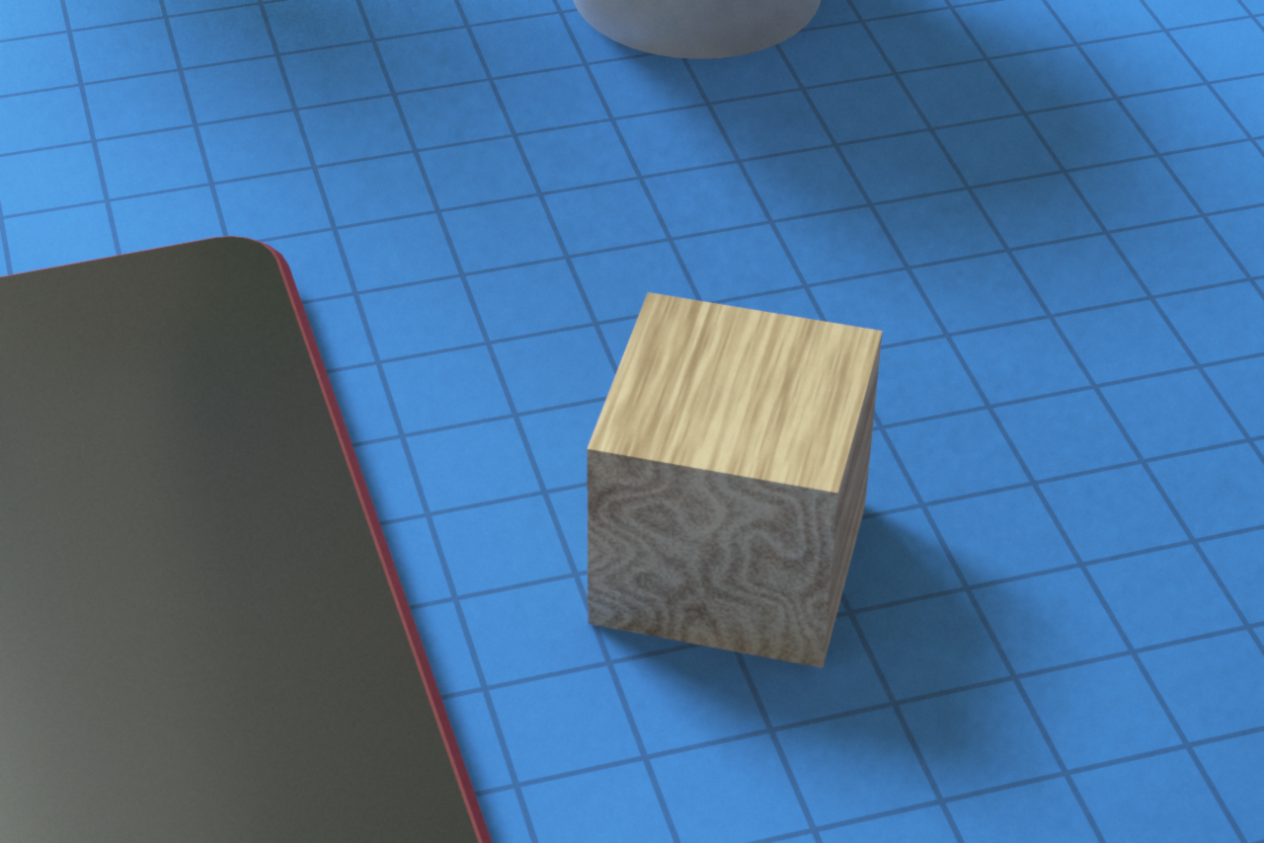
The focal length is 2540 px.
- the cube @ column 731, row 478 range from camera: 34.5cm
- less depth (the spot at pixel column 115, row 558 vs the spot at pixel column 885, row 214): The spot at pixel column 115, row 558
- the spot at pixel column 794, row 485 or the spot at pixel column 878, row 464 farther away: The spot at pixel column 878, row 464
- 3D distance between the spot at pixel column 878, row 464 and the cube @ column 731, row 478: 5.8cm
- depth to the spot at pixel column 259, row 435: 38.8cm
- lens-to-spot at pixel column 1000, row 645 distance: 36.9cm
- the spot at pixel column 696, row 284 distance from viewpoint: 42.9cm
